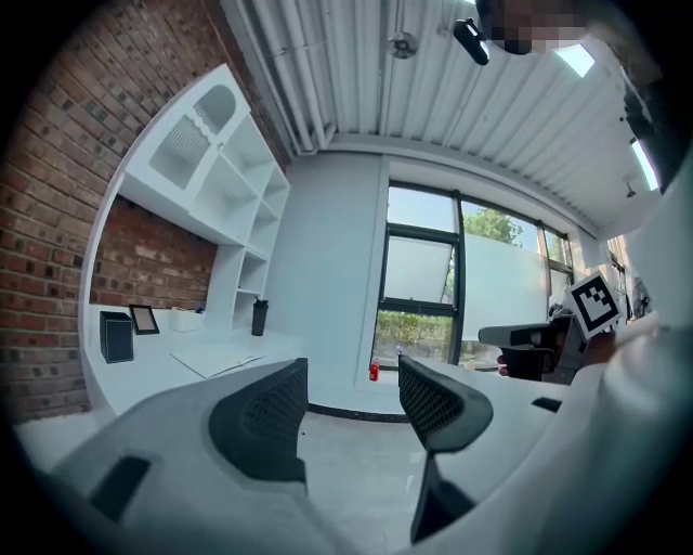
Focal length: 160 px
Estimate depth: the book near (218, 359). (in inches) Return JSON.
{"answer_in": 18.3}
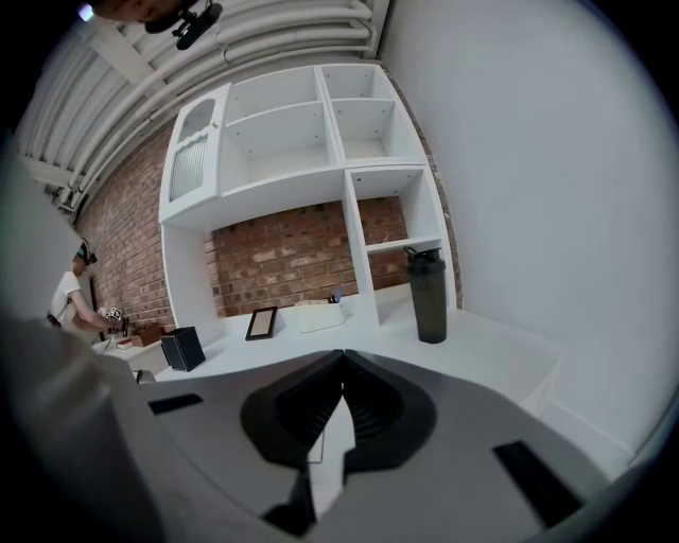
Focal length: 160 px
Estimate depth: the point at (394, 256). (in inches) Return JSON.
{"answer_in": 29.8}
